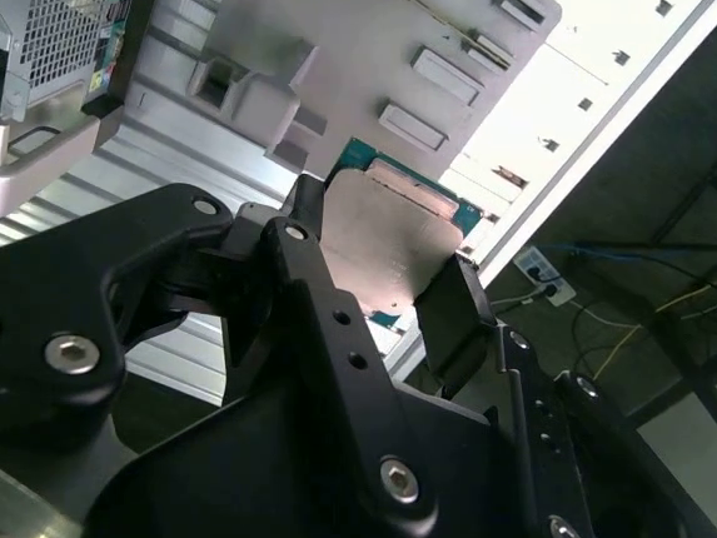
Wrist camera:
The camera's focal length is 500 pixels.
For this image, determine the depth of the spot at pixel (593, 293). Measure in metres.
1.48m

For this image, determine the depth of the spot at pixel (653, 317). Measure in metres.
1.50m

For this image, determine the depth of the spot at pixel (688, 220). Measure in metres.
1.33m

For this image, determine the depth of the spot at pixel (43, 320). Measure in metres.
0.06m

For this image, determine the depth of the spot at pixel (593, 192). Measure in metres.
1.30m

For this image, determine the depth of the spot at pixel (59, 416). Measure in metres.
0.06m

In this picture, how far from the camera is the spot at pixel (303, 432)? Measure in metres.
0.07m

